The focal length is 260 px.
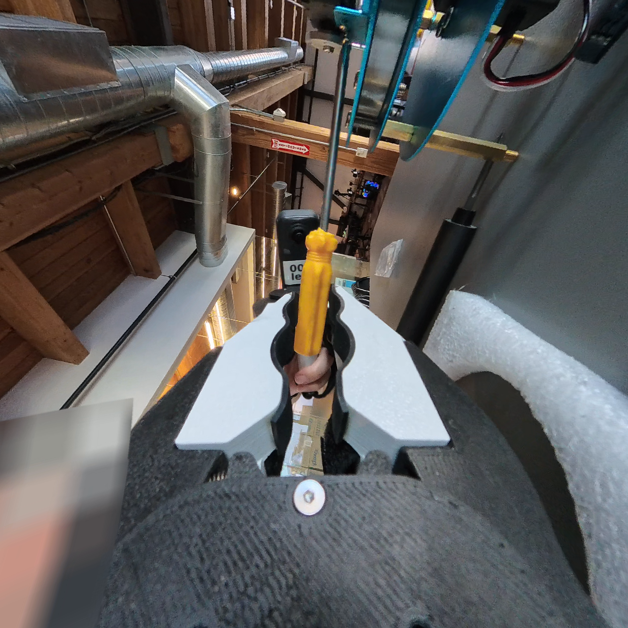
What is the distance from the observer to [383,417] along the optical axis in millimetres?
69

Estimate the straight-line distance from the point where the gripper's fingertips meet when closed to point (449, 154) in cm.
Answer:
14.9

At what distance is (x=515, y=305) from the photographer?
0.097 meters

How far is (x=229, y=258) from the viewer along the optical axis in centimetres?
360.7

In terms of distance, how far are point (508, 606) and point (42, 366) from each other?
126.74 inches

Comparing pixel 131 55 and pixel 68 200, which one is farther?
pixel 131 55

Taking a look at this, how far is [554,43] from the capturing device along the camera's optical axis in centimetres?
10.7

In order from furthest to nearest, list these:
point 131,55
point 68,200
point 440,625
1. point 131,55
2. point 68,200
3. point 440,625

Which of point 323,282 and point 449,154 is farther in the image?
point 449,154

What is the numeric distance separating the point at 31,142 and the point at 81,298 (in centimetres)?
161.0

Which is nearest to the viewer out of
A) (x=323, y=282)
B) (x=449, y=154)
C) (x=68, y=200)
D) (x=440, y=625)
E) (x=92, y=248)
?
(x=440, y=625)

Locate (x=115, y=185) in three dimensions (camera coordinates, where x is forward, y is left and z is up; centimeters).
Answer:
(195.2, 147.2, 94.9)

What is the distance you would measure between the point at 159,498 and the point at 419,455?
56mm

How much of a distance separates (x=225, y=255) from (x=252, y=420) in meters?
3.785

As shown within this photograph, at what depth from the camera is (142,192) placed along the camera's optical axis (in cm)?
282.1

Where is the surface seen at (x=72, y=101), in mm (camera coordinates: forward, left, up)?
(1408, 1289, 1135)

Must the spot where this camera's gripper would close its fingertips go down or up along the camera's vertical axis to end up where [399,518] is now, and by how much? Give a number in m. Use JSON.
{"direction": "down", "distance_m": 0.050}

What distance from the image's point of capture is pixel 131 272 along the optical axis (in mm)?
3096

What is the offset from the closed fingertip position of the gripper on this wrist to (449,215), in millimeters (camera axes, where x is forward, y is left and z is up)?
(18, -89, 51)

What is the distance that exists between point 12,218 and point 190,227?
8.427 feet

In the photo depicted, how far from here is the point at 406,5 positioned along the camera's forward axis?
67mm

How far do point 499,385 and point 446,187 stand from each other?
147mm

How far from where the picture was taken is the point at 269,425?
69 mm

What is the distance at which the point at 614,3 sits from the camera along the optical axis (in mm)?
75

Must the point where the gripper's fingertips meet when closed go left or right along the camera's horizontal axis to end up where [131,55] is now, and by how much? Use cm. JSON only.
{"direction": "left", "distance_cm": 123.6}

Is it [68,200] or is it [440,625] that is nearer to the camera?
[440,625]

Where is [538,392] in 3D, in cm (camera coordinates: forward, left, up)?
(6.6, -5.7, -2.0)
